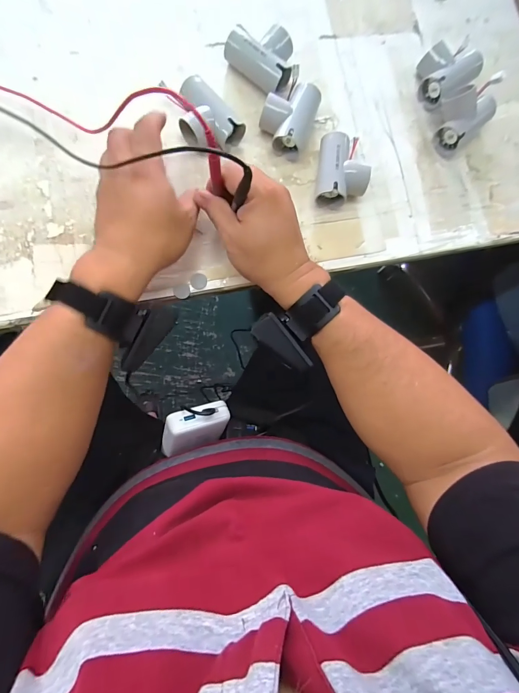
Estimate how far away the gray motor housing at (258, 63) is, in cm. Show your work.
Endpoints: (274, 24), (274, 92)
Actual size ≈ 7.7 cm
Apparent size = 92 - 24 = 68 px
Focal length ≈ 340 px
Distance = focal length * actual size / apparent size = 340 * 7.7 / 68 = 38.5 cm
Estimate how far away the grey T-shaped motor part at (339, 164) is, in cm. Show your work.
Endpoints: (337, 131), (337, 200)
Actual size ≈ 7.9 cm
Apparent size = 200 - 131 = 69 px
Distance = focal length * actual size / apparent size = 340 * 7.9 / 69 = 38.9 cm
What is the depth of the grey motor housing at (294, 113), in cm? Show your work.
Endpoints: (299, 84), (299, 151)
Actual size ≈ 7.6 cm
Apparent size = 151 - 84 = 67 px
Distance = focal length * actual size / apparent size = 340 * 7.6 / 67 = 38.6 cm
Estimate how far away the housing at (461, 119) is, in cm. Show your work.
Endpoints: (491, 95), (438, 150)
Actual size ≈ 9.1 cm
Apparent size = sqrt((491 - 438)^2 + (150 - 95)^2) = 76 px
Distance = focal length * actual size / apparent size = 340 * 9.1 / 76 = 40.7 cm
